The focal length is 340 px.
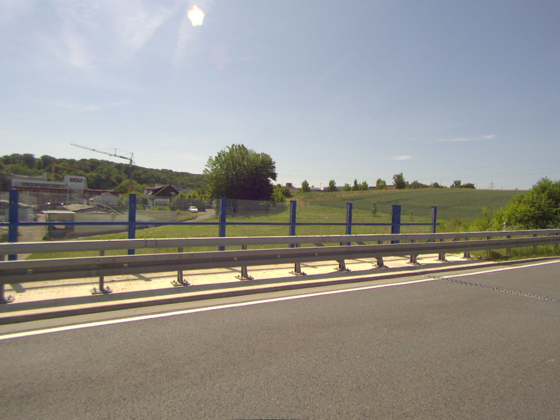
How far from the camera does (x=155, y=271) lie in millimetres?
6787

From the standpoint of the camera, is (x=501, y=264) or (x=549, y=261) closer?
(x=501, y=264)

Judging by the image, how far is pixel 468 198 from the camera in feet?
246

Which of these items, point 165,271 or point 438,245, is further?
point 438,245

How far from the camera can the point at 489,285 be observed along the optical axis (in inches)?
285

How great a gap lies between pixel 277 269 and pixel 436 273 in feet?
12.9

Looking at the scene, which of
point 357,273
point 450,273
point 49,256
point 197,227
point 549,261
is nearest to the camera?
point 49,256

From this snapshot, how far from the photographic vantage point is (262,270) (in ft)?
24.5

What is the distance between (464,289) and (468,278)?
1.40m

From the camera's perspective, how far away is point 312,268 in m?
7.97

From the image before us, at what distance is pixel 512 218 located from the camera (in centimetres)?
4333

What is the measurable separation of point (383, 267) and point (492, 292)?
2386mm

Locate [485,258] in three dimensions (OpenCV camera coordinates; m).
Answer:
(6.22, 1.41, 10.68)

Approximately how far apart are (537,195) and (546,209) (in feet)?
8.44

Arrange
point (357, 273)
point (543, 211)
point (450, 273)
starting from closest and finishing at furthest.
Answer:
point (357, 273) < point (450, 273) < point (543, 211)

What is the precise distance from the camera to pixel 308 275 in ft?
24.1

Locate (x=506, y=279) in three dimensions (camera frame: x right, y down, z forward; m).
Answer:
(5.09, 1.49, 7.93)

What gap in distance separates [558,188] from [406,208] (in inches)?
1029

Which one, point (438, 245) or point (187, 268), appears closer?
point (187, 268)

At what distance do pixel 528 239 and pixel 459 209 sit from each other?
55.2 meters

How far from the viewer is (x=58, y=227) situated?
64647mm

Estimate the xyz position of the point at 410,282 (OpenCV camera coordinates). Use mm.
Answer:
(2749, 1476, 7367)

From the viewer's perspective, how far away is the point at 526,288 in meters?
6.96
